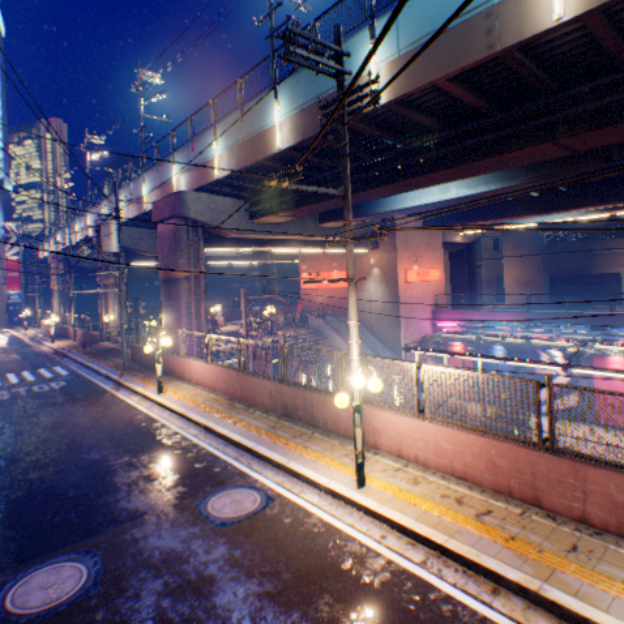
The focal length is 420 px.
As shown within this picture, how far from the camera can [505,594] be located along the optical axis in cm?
602

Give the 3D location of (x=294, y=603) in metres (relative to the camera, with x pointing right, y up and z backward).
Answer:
(-0.24, -3.93, -6.07)

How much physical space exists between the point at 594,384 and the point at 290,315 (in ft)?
73.2

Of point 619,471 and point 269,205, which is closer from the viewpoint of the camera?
point 619,471

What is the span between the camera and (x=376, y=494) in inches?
331

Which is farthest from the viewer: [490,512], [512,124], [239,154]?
[239,154]

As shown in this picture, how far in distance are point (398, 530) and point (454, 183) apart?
17.0 meters

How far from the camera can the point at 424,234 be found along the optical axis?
115 ft

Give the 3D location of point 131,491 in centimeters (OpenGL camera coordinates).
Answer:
(-393, -385, -945)

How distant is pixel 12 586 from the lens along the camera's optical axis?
668cm

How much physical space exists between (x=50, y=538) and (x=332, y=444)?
6083mm

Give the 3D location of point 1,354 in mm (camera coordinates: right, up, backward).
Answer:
(-23254, -3012, -31601)

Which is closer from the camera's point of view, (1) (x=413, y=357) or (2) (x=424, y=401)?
(2) (x=424, y=401)

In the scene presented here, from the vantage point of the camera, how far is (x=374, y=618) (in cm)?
577

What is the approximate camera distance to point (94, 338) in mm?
31742

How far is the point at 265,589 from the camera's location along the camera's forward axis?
637cm

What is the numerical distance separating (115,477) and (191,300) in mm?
13500

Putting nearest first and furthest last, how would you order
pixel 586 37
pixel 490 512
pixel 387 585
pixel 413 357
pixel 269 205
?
pixel 387 585
pixel 490 512
pixel 586 37
pixel 269 205
pixel 413 357

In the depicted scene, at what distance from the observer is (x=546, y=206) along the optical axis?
27226 millimetres

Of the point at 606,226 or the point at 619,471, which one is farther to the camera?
the point at 606,226

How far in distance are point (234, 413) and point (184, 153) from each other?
50.5ft

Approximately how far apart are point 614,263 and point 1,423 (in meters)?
51.2

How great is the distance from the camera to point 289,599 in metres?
6.15
